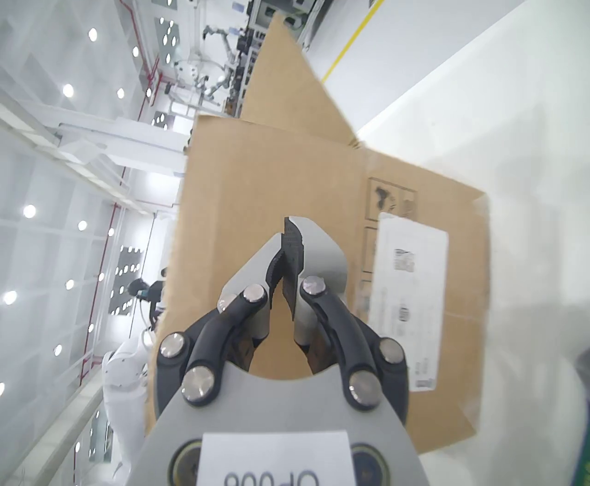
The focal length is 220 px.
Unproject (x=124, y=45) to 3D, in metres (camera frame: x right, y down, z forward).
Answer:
(-3.507, -4.054, 4.394)

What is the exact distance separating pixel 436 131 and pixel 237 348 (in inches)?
13.33

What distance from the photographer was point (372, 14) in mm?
1617

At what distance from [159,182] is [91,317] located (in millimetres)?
4360

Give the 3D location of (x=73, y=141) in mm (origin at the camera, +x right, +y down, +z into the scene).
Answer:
(-3858, -1642, 3758)

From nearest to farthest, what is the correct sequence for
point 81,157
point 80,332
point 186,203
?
1. point 186,203
2. point 81,157
3. point 80,332

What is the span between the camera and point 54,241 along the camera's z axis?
4.496 meters

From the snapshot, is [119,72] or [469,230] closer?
[469,230]

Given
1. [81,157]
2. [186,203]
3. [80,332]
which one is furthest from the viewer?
[80,332]

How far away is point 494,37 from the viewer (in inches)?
8.27

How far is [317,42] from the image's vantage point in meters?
2.700

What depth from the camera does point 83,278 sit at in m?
5.628

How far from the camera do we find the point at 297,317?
90mm

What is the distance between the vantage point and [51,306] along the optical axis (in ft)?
15.185

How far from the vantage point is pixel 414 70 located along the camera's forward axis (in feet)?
3.768

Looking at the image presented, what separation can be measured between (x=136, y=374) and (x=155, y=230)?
22.904 feet

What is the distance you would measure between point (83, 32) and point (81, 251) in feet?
15.865

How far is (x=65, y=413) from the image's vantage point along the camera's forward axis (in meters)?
4.579

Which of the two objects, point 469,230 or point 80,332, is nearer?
point 469,230

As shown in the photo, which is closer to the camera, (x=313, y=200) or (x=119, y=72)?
(x=313, y=200)

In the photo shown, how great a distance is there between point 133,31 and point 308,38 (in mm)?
4456

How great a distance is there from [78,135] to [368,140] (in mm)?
5477

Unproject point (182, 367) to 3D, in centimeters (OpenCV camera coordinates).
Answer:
(-3.1, 4.1, 6.4)
